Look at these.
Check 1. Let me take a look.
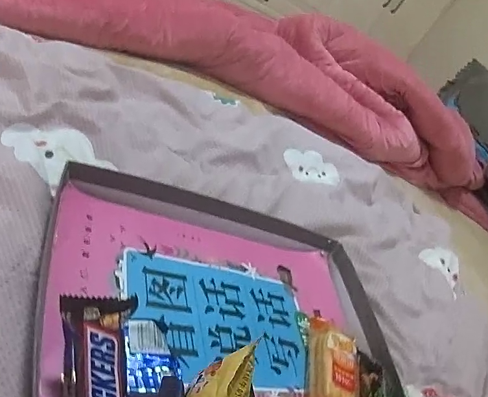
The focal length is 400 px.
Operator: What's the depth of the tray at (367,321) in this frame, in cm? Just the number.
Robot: 37.4
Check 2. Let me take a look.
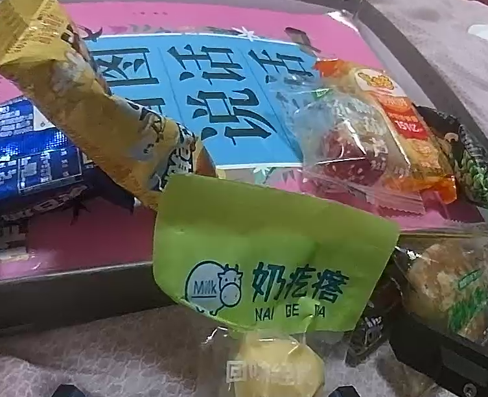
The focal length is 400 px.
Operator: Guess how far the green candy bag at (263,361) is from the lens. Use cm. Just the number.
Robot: 10.3
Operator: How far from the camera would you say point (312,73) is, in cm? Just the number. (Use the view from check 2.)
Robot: 24.8
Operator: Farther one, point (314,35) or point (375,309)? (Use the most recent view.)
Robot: point (314,35)
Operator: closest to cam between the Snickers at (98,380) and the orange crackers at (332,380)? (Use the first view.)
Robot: Snickers
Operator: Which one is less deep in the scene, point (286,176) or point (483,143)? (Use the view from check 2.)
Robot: point (286,176)
